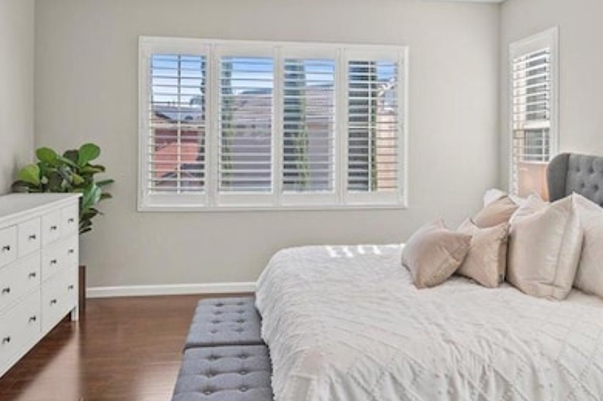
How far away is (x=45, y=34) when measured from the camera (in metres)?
5.32

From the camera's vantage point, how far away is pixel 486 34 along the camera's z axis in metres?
5.82

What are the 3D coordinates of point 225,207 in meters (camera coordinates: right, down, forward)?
(-0.69, 0.07, 5.51)

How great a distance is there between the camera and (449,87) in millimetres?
5804

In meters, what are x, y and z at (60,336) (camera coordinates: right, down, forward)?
(-1.70, 0.97, 4.30)

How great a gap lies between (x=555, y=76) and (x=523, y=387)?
341cm

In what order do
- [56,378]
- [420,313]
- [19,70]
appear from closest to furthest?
[420,313]
[56,378]
[19,70]

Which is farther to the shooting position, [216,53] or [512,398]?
[216,53]

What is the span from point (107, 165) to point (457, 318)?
394cm

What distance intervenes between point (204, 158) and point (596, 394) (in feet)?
13.3

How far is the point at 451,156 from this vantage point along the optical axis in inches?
230

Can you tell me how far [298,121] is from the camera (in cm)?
561

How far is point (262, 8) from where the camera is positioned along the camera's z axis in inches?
217

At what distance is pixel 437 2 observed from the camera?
573 cm

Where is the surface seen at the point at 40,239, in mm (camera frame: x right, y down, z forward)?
(-1657, 253, 3884)

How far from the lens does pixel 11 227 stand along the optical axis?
133 inches

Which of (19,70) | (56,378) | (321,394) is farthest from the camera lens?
(19,70)

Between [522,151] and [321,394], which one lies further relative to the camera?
[522,151]

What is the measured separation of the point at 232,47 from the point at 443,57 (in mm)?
2011

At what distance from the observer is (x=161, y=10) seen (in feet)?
17.8

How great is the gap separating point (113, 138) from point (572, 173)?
3.82 m

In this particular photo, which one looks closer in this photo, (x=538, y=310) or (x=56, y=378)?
(x=538, y=310)

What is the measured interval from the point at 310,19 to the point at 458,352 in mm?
4174
